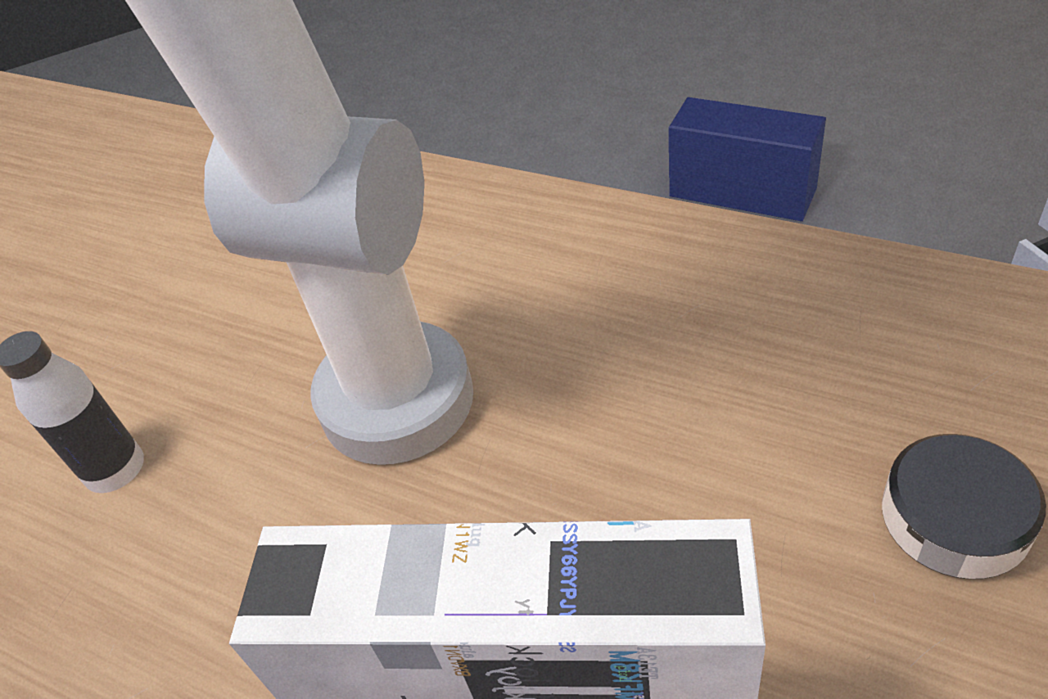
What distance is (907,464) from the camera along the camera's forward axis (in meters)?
0.546

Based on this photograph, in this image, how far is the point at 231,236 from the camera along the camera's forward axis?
51.7 centimetres

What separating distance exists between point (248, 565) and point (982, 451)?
47.0 centimetres

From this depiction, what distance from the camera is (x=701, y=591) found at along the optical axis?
372 mm

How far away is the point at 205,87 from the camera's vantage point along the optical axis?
42.4cm

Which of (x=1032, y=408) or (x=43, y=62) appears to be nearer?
(x=1032, y=408)

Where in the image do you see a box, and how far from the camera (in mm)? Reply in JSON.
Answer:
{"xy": [505, 611], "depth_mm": 378}

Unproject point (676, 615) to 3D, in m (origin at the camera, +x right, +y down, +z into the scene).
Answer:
(0.062, 0.108, 0.367)

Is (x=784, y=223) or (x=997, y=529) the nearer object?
(x=997, y=529)

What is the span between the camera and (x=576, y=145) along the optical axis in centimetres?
236.7

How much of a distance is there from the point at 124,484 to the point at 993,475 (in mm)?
582

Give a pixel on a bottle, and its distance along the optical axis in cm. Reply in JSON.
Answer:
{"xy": [70, 413], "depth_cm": 59.9}

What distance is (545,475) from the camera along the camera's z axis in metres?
0.618

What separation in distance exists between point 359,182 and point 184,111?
2.069ft

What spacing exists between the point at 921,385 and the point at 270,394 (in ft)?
1.569

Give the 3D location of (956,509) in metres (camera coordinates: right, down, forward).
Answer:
(0.250, 0.092, 0.522)

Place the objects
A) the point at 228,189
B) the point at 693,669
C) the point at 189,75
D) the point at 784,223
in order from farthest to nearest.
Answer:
1. the point at 784,223
2. the point at 228,189
3. the point at 189,75
4. the point at 693,669

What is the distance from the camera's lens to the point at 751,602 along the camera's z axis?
1.202ft

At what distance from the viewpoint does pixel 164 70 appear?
2.941 metres
